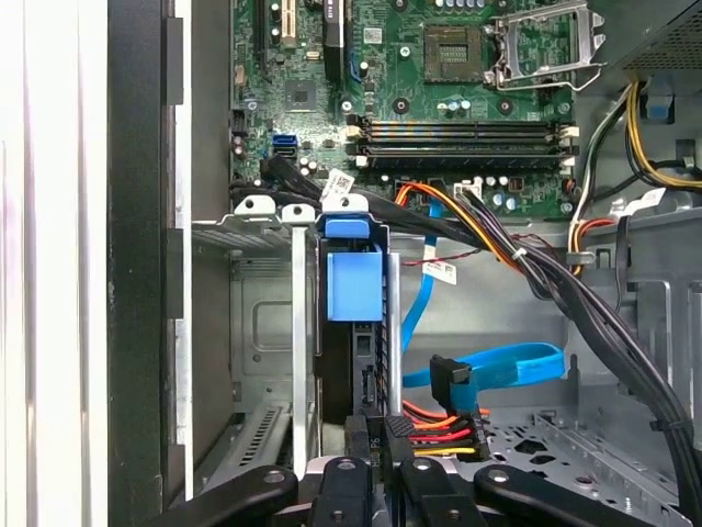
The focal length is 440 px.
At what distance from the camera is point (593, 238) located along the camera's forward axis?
0.281 metres

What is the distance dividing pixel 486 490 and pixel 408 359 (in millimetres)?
219

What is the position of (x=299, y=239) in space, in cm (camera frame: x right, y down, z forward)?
(-1.9, -1.1, 16.8)

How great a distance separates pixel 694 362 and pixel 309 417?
0.152m

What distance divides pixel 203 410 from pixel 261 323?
97 mm

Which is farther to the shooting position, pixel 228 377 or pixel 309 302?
pixel 228 377

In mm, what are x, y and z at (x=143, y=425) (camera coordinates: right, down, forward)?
(-69, 53, 146)

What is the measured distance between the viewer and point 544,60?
311 millimetres

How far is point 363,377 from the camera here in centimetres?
17.0

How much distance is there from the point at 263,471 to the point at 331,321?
67 millimetres

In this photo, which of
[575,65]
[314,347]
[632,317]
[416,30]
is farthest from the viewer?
[416,30]

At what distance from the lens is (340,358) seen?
0.169 metres

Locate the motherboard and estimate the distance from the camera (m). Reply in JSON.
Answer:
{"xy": [440, 88], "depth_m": 0.310}

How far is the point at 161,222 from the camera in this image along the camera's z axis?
0.149m

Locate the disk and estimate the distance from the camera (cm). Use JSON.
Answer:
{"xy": [353, 328], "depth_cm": 16.8}

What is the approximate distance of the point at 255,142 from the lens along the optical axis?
12.03 inches

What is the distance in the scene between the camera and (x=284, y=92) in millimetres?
307

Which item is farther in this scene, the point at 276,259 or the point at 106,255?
the point at 276,259

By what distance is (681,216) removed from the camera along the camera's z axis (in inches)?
8.21
